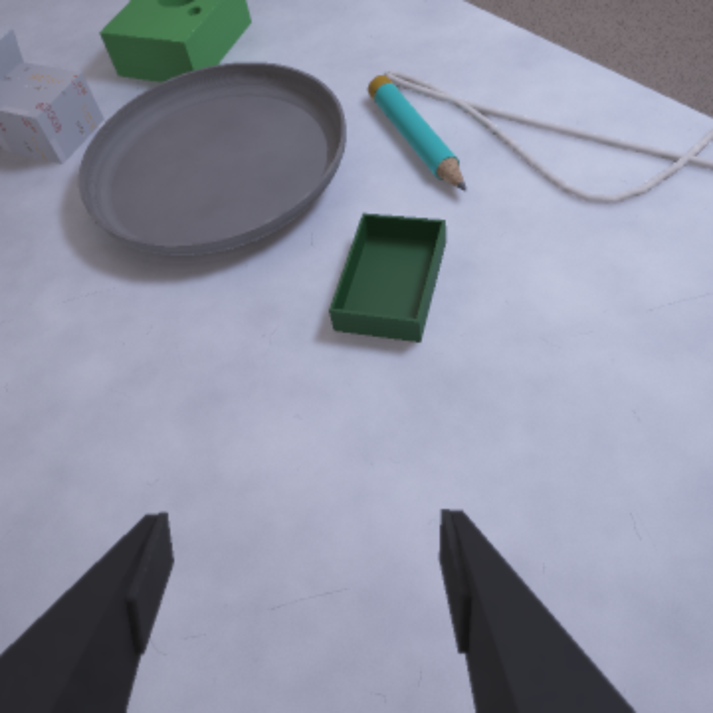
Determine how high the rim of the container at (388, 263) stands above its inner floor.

18 millimeters

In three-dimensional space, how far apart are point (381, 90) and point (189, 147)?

150 millimeters

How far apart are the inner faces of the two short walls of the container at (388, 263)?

75 millimeters

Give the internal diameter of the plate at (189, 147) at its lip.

190 millimeters

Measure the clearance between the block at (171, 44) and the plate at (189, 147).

16 millimeters

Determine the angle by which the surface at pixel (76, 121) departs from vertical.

0 deg

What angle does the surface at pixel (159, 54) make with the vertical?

0 deg

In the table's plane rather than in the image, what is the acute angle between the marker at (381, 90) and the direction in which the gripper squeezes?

68 deg

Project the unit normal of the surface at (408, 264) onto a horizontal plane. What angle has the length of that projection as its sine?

0 deg

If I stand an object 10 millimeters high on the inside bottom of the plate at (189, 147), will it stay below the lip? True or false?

True

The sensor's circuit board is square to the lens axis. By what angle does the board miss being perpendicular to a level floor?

55 deg

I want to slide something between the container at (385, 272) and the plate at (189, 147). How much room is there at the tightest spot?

36 millimeters

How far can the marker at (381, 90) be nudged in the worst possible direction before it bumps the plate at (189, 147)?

31 millimeters

